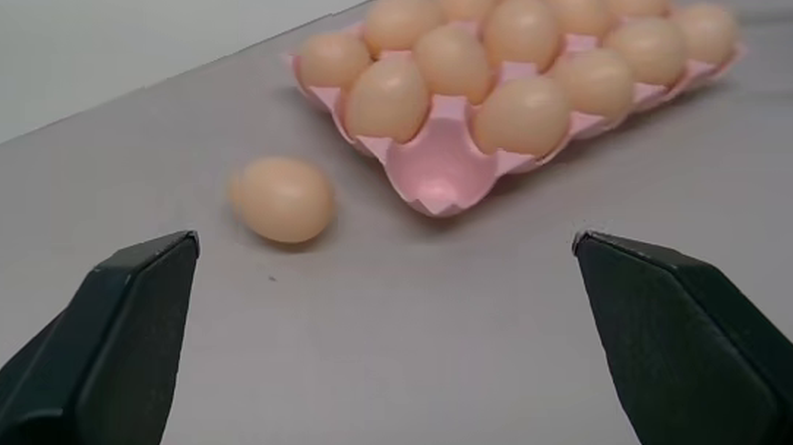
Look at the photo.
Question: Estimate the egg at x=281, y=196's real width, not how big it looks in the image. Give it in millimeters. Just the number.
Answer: 45

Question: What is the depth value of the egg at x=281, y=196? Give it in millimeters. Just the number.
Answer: 239

